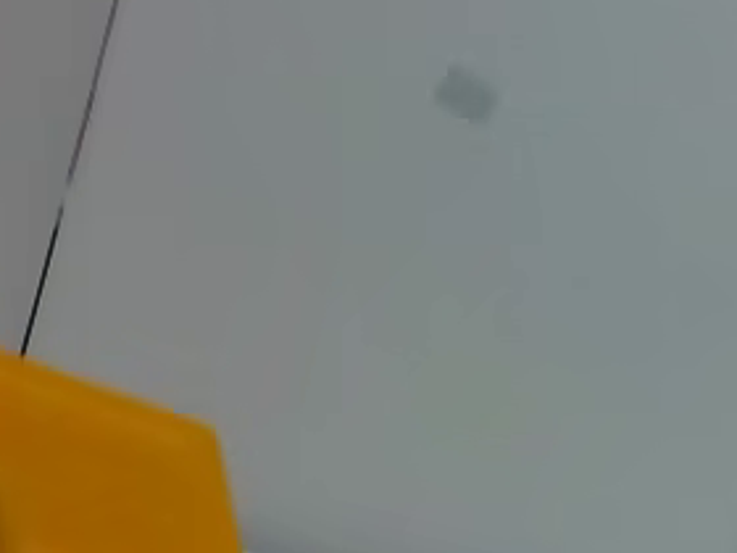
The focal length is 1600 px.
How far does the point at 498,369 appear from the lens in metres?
0.830

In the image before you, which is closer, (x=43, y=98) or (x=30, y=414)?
(x=30, y=414)

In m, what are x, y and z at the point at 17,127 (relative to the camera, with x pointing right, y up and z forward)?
(-0.174, 0.074, 0.798)

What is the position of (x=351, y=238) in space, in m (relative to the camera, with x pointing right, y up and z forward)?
(-0.009, 0.020, 0.840)

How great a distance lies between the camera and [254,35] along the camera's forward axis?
0.843 meters

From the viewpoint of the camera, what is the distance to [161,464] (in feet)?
1.721

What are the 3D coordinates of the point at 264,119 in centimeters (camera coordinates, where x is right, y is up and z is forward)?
(-5.4, 8.2, 84.5)

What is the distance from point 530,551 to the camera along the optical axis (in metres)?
0.832

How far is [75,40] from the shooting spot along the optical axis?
2.718 ft

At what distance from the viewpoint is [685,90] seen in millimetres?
807

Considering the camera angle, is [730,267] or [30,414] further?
[730,267]

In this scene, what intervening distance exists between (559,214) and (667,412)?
0.114 m

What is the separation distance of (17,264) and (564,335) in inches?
11.36

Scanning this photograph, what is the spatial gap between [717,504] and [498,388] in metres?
0.124

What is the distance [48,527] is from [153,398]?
1.081ft

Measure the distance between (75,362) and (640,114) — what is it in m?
0.327

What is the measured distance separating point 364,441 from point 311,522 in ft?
0.176

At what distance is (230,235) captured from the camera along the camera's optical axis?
85.1 cm

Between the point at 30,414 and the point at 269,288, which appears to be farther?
the point at 269,288

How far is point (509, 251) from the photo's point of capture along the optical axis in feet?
2.711

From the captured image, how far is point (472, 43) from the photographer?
82.4 cm
